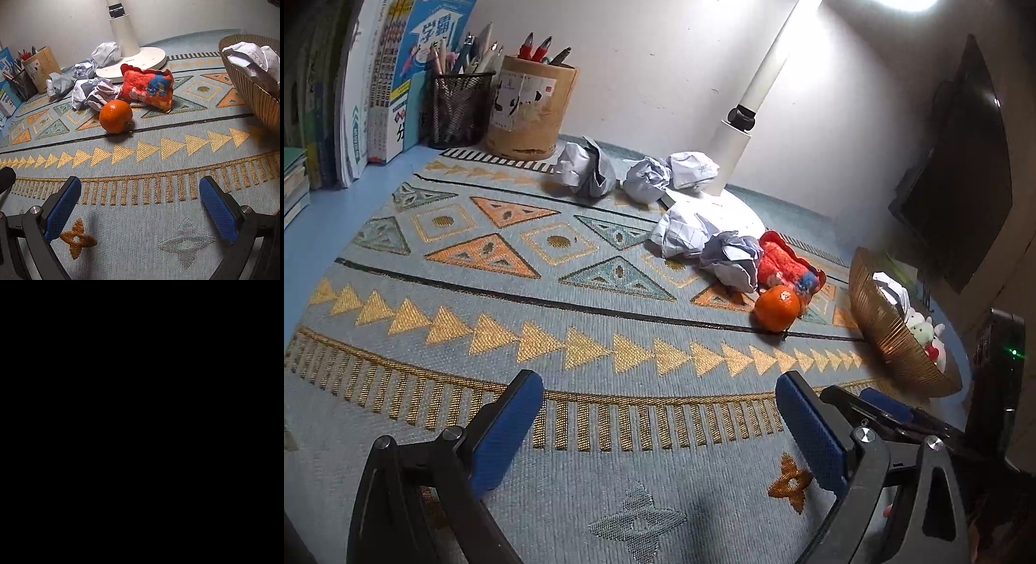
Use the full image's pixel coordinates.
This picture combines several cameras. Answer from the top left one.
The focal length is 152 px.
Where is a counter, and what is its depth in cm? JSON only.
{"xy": [161, 157], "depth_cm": 15.1}
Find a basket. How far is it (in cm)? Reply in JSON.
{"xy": [267, 108], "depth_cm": 8.3}
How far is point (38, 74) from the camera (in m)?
0.320
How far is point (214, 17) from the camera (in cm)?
27.4
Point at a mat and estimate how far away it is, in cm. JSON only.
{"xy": [137, 164], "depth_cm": 15.2}
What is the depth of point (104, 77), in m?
0.270
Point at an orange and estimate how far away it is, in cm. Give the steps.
Pixel: (116, 115)
Opposite edges: (115, 99), (115, 134)
Apparent size = 134 - 99 = 35 px
Real size: about 3.9 cm
Depth = focal length * real size / apparent size = 152 * 3.9 / 35 = 16.9 cm
